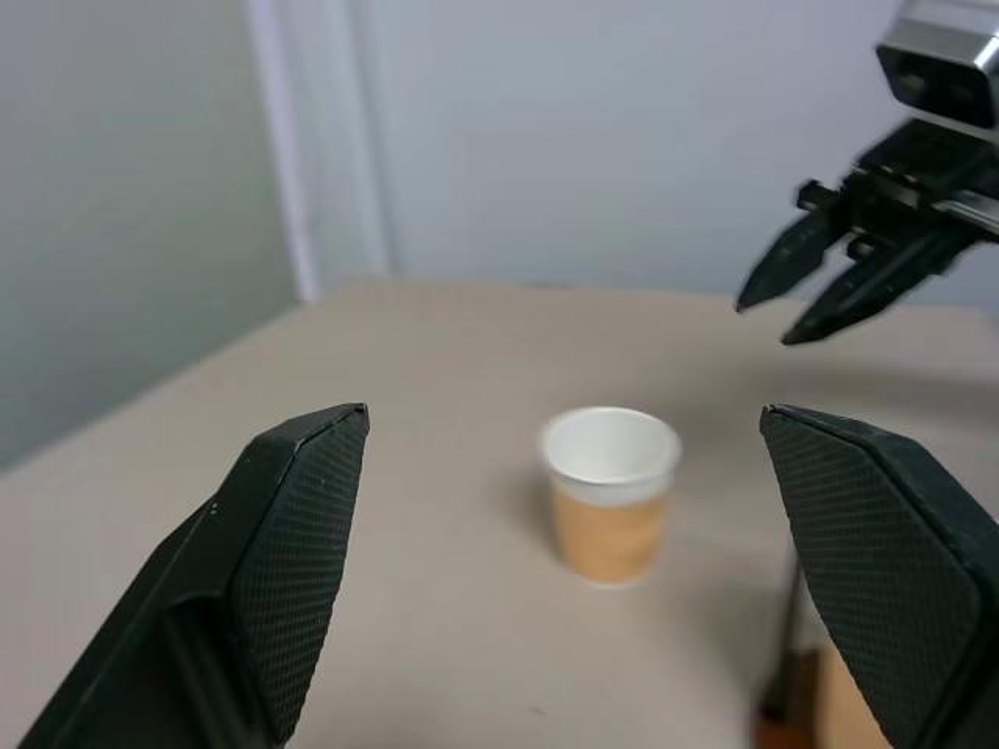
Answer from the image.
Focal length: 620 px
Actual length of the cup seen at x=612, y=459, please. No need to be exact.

Around 10 centimetres long.

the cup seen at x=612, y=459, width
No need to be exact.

I'd put it at 7 centimetres.

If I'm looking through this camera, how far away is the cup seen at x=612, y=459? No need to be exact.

Somewhere near 36 centimetres.

